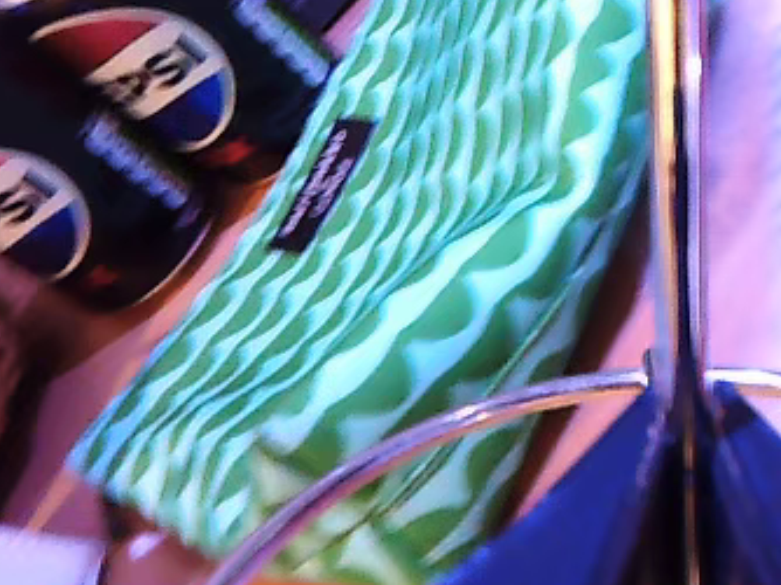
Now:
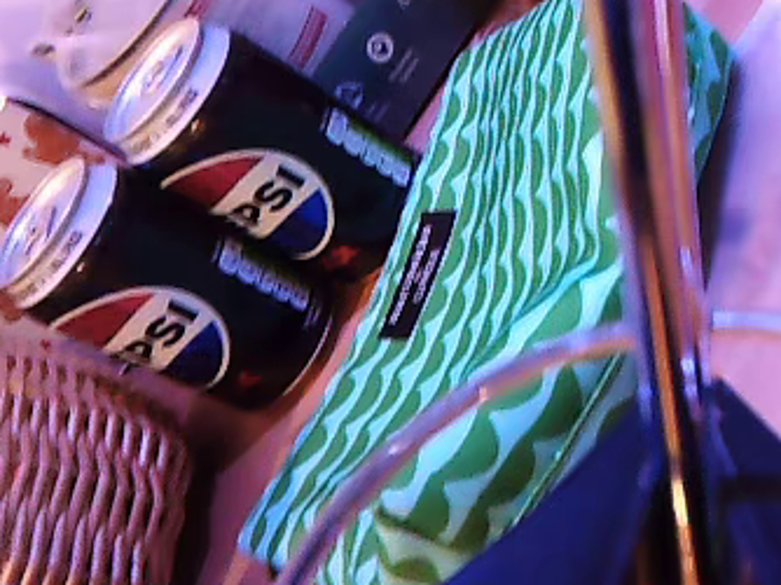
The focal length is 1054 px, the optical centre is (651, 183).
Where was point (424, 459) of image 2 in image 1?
[321, 389]
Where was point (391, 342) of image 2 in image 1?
[281, 256]
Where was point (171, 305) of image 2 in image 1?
[26, 177]
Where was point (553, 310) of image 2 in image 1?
[493, 238]
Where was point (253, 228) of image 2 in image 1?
[135, 104]
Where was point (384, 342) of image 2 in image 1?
[273, 255]
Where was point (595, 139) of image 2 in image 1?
[565, 53]
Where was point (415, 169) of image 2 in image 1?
[332, 69]
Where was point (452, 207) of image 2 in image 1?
[372, 115]
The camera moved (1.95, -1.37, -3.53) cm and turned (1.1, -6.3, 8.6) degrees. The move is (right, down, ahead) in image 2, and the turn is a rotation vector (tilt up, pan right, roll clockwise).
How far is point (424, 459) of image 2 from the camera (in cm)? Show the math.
Match in image 1: (321, 389)
Lens distortion: small
Without the rotation = (321, 389) rotated by (-1.1, 6.3, -8.6) degrees = (478, 442)
Shift in x = 478 - 424 = 54 px
Pixels from centre = 478 - 651 = -173 px
Depth = (focal length × move right - pixels from centre × move ahead) / shift = (1054 × 1.95 - (-173) × (-3.53)) / 54 = (2055.3 - 610.69) / 54 = 1444.61 / 54 = 26.8 cm
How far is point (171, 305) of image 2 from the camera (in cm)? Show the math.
Match in image 1: (26, 177)
Lens distortion: small
Without the rotation = (26, 177) rotated by (-1.1, 6.3, -8.6) degrees = (180, 277)
Shift in y = 277 - 305 = -28 px
Pixels from centre = 277 - 183 = 94 px
Depth = (focal length × move down - pixels from centre × move ahead) / shift = (1054 × (-1.37) - 94 × (-3.53)) / (-28) = (-1443.98 - (-331.82)) / (-28) = -1112.16 / (-28) = 39.7 cm
